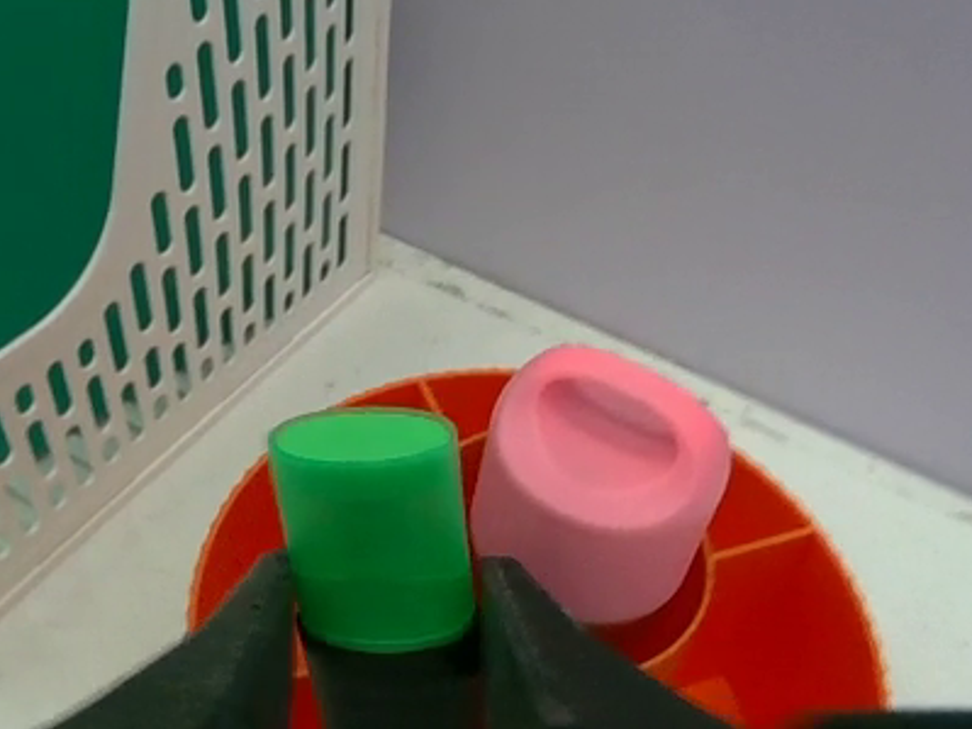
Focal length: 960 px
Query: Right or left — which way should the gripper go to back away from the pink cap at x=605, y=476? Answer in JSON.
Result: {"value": "left"}
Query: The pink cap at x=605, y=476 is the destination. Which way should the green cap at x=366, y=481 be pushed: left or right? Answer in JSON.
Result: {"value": "right"}
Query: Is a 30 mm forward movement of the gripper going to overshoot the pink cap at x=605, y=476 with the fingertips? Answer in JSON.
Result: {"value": true}
